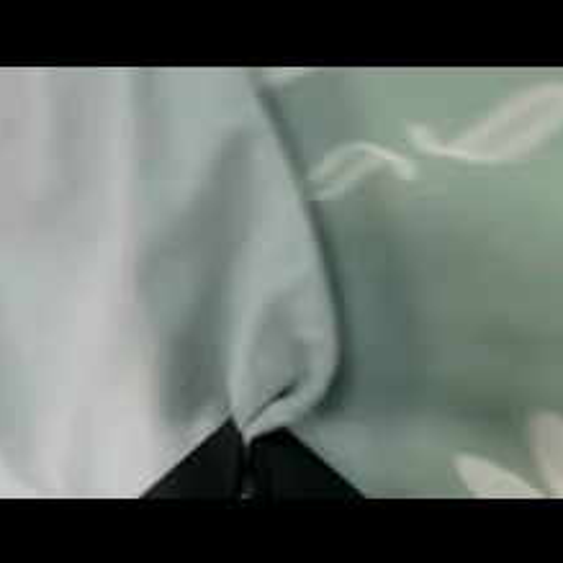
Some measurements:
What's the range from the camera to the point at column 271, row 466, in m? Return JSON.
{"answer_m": 0.152}

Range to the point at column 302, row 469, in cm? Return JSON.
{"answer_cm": 14.6}

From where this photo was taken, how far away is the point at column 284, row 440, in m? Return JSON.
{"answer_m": 0.166}

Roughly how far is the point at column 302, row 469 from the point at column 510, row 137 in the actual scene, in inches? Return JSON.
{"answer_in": 3.5}

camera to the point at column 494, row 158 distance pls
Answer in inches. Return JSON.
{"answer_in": 5.0}

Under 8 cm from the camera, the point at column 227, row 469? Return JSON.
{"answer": false}

